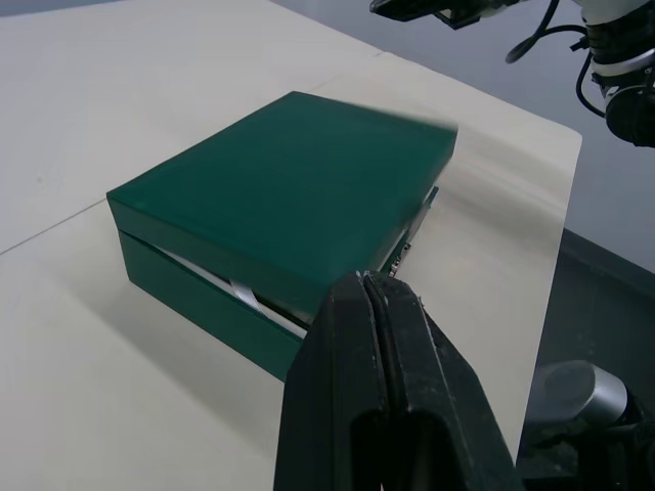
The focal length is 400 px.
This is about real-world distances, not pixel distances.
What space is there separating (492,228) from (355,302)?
41.9 cm

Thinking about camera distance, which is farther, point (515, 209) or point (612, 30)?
point (515, 209)

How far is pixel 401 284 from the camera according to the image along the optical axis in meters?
0.08

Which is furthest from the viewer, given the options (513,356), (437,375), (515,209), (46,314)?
(515,209)

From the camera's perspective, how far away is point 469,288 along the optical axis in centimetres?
37.9

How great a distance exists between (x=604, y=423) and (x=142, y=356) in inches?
19.03

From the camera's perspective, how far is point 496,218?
46.6 centimetres

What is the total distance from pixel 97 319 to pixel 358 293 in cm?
26.2

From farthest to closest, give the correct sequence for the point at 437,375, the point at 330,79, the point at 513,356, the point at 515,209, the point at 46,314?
the point at 330,79 > the point at 515,209 > the point at 513,356 > the point at 46,314 > the point at 437,375

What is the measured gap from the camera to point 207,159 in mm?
284

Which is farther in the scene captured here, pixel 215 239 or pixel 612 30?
pixel 612 30

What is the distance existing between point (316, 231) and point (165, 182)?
10.6 cm

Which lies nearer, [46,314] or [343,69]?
[46,314]

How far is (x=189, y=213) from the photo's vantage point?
0.24m

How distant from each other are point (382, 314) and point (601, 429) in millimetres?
511

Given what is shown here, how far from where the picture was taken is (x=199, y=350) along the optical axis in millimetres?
277

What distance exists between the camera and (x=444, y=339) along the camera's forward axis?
0.237ft

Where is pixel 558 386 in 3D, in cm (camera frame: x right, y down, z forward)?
(27.7, 16.9, 47.5)

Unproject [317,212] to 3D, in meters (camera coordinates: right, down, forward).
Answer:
(-0.006, -0.021, 0.259)

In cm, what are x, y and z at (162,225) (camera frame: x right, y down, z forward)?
(-10.0, -1.2, 24.3)

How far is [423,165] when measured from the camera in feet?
1.08

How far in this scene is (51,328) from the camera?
0.876ft

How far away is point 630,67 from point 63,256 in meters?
0.51
